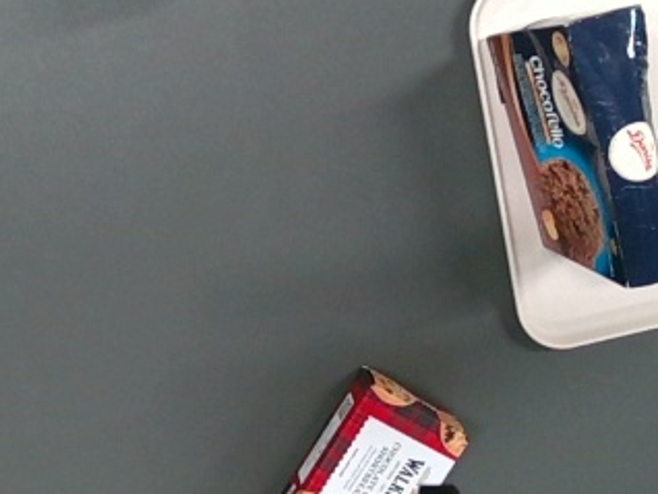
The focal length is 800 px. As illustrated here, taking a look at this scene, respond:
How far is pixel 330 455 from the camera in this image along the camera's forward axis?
20.55 inches

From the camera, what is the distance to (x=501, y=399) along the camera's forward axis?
57.3cm

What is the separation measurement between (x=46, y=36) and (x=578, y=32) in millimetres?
307

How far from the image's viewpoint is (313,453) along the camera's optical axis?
0.548 meters

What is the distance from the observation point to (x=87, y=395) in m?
0.532

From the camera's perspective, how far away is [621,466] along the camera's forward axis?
1.937 ft

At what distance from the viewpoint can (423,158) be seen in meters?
0.535

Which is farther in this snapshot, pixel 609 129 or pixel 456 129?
pixel 456 129

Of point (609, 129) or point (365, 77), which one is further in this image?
point (365, 77)

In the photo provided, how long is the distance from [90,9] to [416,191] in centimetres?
24.0

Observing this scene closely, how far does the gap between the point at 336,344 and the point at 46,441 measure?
0.209m

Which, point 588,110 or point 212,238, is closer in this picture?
point 588,110

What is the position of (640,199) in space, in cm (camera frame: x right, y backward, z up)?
(15.2, -41.4, 2.4)

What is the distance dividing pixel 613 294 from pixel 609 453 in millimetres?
115

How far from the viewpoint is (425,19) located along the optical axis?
51.6cm

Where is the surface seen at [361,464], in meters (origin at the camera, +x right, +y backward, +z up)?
(0.019, -0.523, -0.139)

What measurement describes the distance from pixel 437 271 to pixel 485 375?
81 mm

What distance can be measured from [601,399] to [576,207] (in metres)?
0.172

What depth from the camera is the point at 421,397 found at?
1.844 ft

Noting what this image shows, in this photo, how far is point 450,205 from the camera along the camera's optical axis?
54.4 centimetres

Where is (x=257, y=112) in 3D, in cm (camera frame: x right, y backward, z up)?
(-4.7, -51.2, 8.6)
